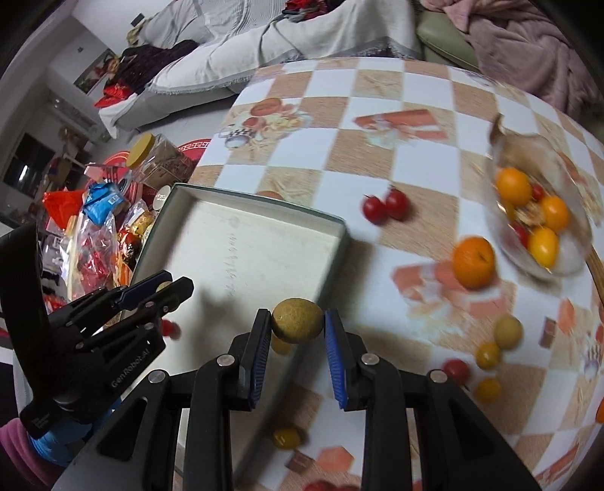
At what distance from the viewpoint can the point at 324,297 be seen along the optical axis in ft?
0.546

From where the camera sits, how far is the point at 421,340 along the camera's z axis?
0.146 metres

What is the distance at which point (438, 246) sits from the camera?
160 millimetres

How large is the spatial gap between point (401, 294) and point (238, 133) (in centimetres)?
28.2

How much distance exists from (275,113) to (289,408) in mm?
336

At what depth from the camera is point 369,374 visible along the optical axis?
6.8cm

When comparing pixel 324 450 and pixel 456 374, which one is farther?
pixel 324 450

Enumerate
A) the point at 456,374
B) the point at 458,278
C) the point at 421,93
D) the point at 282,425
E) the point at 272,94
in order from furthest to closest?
the point at 272,94 → the point at 421,93 → the point at 282,425 → the point at 458,278 → the point at 456,374

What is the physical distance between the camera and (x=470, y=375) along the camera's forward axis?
12.2 centimetres

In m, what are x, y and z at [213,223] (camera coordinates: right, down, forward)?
(-0.089, -0.038, 0.239)

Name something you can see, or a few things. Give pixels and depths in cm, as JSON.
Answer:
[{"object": "similar fruit", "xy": [297, 320], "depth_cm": 11.0}, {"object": "counter", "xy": [339, 151], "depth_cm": 21.5}]

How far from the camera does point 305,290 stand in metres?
0.185

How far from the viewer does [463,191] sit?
0.529 feet

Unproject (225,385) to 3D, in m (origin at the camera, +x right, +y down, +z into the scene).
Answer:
(-0.023, 0.041, 0.065)

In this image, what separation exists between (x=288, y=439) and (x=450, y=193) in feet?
0.799

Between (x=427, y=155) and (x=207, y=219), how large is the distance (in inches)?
9.53

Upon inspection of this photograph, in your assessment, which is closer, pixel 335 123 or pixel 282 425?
pixel 282 425

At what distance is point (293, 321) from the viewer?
111 millimetres
